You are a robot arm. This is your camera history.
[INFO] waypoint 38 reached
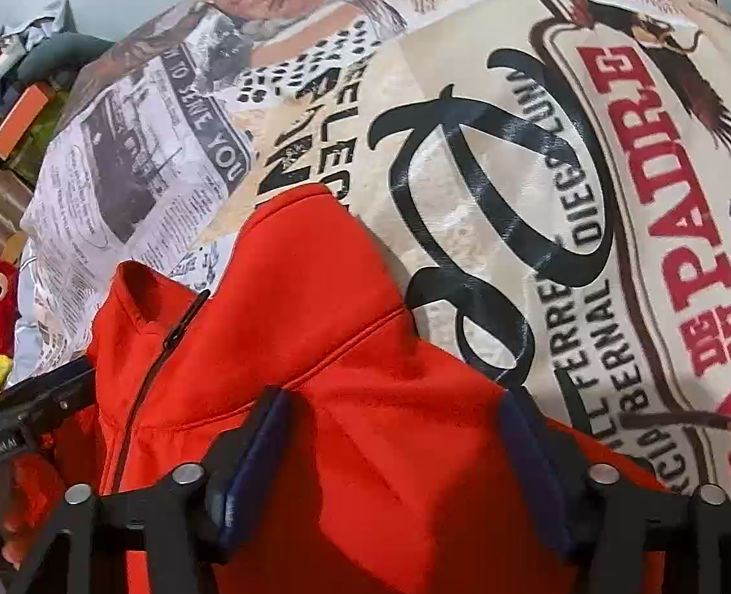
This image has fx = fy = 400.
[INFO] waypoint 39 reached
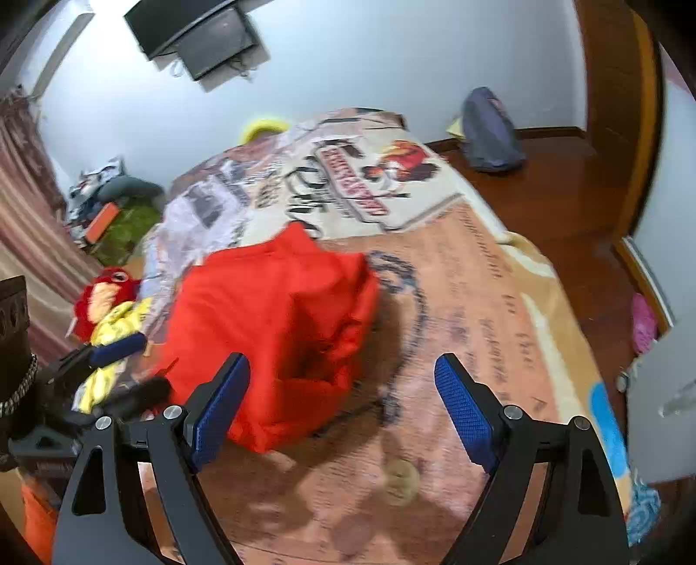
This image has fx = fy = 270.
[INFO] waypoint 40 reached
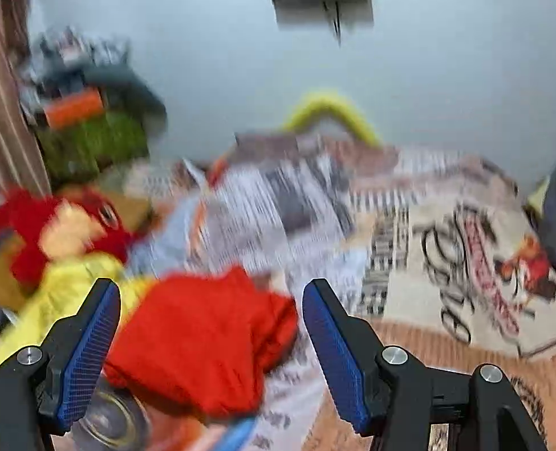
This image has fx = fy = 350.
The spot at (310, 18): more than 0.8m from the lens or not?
yep
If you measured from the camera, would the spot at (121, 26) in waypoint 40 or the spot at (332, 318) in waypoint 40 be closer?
the spot at (332, 318) in waypoint 40
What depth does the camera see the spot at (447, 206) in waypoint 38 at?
0.157m
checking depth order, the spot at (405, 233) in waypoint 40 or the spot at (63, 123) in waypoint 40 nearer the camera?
the spot at (405, 233) in waypoint 40
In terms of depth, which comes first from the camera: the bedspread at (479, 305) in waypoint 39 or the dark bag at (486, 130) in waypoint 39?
the bedspread
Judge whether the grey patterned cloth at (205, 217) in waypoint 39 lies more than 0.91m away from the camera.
nope
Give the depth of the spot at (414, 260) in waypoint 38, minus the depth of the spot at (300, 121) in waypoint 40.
-1.395m
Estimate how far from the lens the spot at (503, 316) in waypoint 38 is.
0.138m
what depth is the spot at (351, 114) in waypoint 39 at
0.651m
